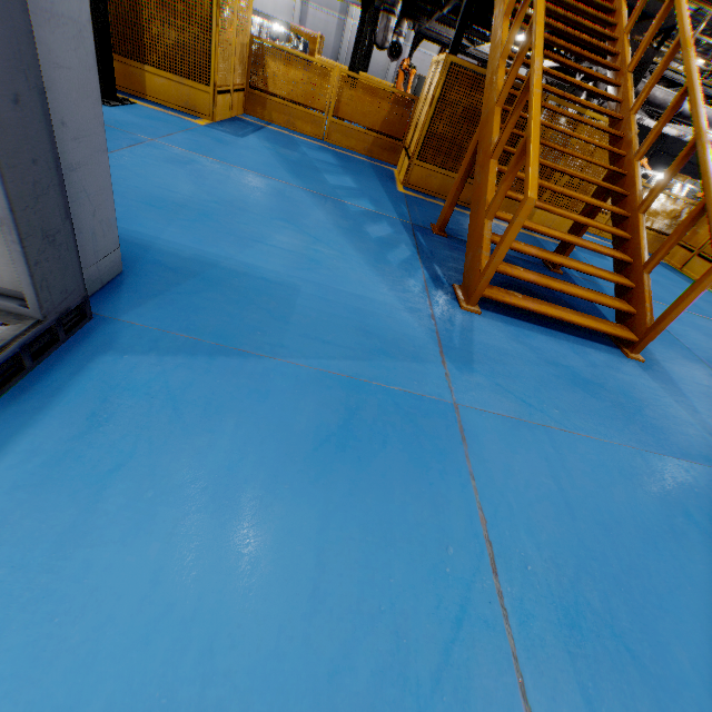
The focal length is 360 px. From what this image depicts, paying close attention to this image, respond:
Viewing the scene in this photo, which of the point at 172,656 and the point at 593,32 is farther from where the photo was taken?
the point at 593,32

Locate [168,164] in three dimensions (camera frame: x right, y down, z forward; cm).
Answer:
(-242, -248, 460)

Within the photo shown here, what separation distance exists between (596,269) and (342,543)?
4.53 m

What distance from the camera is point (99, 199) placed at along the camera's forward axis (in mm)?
2191

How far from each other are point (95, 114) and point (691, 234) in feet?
42.7

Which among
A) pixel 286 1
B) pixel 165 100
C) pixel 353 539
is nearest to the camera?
pixel 353 539

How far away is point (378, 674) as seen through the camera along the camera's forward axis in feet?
4.26

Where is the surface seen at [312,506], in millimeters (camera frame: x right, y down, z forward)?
(-210, 722, 1704)

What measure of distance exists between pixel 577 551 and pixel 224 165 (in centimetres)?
596

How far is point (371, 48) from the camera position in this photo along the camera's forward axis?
55.3ft

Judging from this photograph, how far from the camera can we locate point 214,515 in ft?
5.08

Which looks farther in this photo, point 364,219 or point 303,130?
point 303,130

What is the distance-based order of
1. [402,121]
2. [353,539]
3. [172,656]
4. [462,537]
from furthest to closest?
[402,121] > [462,537] > [353,539] > [172,656]

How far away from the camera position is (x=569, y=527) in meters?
2.05

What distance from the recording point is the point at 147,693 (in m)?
1.10

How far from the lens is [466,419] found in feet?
8.20

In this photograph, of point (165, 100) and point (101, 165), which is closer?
point (101, 165)

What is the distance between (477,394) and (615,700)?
5.64 ft

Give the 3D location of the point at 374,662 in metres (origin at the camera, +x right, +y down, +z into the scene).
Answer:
(0.07, 1.14, 1.32)

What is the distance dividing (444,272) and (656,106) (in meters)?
11.9

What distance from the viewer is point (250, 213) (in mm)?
4168

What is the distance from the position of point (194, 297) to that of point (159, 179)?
95.9 inches

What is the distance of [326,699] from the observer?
1.21 meters
